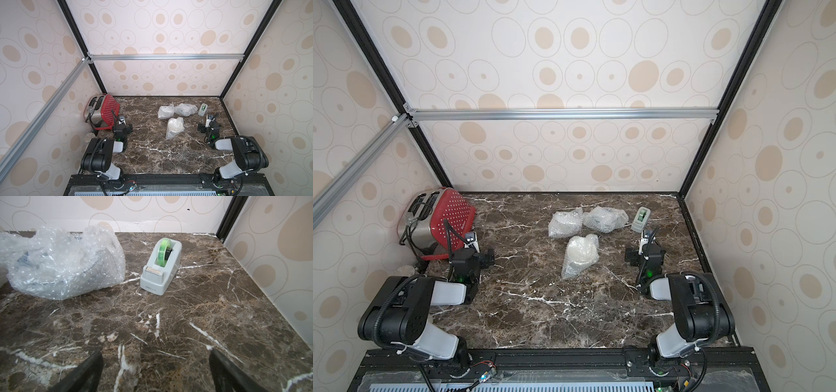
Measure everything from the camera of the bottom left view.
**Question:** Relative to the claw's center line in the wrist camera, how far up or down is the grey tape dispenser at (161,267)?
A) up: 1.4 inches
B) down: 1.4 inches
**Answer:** A) up: 1.4 inches

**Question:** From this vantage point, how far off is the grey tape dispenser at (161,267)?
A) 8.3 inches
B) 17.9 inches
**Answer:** A) 8.3 inches

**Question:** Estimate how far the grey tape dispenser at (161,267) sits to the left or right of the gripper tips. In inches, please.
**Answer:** right: 0.3 inches

